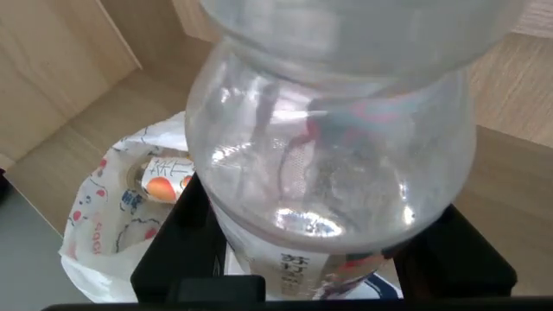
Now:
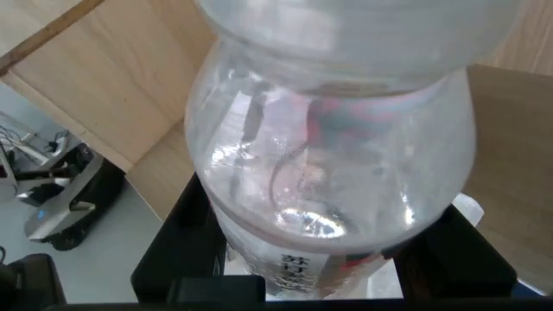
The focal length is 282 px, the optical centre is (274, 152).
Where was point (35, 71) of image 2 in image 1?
out of view
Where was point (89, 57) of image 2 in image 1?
out of view
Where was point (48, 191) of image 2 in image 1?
out of view
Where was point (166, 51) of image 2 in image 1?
[58, 44]
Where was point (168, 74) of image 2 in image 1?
[62, 68]
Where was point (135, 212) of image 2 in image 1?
[23, 219]
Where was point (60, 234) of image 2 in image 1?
out of view
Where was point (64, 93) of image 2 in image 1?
out of view
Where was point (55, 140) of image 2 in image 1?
out of view
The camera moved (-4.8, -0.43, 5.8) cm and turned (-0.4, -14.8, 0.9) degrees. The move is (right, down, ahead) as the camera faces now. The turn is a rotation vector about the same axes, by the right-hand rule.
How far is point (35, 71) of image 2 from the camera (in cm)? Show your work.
Match in image 1: out of view, so can't triangulate
Depth ≈ 42.4 cm
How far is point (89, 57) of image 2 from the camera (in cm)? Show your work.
Match in image 1: out of view, so can't triangulate
Depth ≈ 46.0 cm
